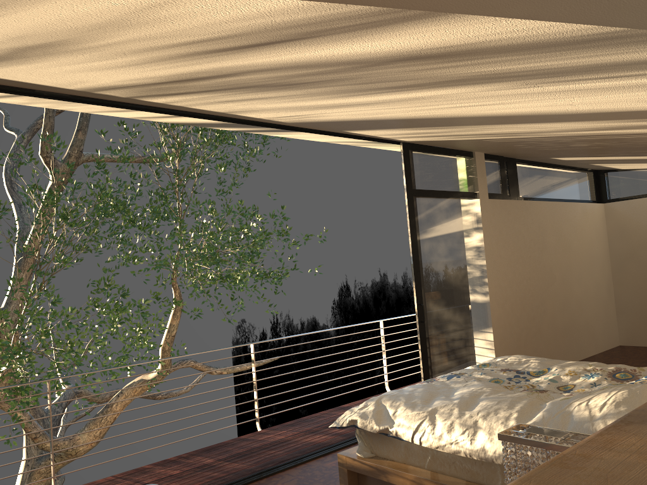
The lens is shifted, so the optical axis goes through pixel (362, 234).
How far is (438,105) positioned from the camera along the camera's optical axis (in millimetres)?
3245

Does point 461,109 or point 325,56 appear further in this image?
point 461,109

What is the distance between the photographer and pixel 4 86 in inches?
117

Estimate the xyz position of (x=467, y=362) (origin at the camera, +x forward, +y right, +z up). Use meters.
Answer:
(5.44, 1.02, -1.25)

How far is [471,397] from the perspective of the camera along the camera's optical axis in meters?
3.09

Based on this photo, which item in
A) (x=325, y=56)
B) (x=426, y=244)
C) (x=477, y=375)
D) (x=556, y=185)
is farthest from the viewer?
(x=556, y=185)

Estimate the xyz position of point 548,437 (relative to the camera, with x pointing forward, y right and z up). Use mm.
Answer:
(1598, 532, -584)

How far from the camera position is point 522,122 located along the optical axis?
3.78 metres

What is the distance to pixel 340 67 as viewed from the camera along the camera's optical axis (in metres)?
2.41

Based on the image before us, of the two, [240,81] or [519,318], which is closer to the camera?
[240,81]

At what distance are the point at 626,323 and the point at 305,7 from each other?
288 inches

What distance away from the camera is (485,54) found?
2142 mm

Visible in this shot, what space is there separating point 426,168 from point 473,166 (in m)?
0.76

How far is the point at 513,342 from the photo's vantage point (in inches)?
234

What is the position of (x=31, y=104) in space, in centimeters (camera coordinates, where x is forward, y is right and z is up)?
(367, -217, 85)

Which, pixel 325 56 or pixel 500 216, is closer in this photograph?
pixel 325 56

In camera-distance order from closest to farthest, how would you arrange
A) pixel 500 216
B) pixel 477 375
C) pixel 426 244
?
1. pixel 477 375
2. pixel 426 244
3. pixel 500 216

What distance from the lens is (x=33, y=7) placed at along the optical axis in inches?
68.6

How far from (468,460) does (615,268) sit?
5.83 meters

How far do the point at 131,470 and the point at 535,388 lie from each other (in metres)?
2.99

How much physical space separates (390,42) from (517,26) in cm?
45

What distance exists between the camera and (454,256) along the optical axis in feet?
17.9

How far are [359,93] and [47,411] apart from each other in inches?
439
